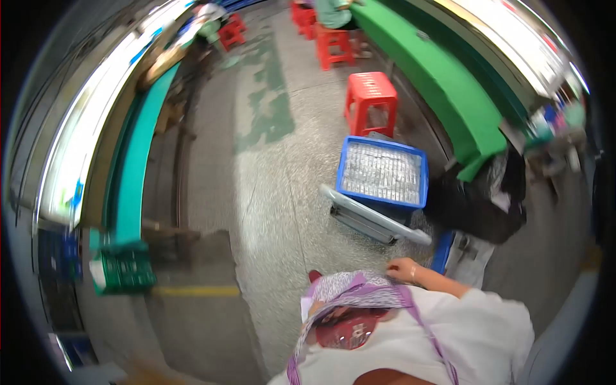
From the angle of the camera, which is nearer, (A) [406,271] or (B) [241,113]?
(A) [406,271]

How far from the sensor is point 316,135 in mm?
1557

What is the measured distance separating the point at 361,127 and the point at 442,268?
44.13 inches

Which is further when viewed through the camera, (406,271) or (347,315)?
(406,271)

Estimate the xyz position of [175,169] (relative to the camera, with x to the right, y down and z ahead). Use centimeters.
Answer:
(-138.5, -32.9, 170.8)

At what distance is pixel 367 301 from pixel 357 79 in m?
1.337

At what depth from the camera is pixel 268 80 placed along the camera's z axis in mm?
1812

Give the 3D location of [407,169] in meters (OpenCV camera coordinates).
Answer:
(0.609, -0.192, 1.083)

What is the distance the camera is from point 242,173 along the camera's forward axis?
1607 mm

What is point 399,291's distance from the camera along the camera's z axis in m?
0.258

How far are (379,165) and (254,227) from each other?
3.294 ft

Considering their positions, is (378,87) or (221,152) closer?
(378,87)

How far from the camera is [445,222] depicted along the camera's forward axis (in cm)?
108.7

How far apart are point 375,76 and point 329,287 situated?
1291 mm

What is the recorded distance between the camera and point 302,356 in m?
0.222

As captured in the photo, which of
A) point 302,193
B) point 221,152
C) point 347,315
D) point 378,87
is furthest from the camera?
point 221,152

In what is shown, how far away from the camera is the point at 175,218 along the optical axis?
1.638m

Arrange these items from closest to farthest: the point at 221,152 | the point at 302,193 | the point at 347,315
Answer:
the point at 347,315, the point at 302,193, the point at 221,152

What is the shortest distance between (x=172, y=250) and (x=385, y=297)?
6.729 ft

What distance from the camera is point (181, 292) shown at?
152.9 cm

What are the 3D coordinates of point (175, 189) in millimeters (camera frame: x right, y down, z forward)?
(-1338, -118, 1673)

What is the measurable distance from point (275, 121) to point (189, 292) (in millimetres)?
1820

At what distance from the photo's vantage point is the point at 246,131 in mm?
1702
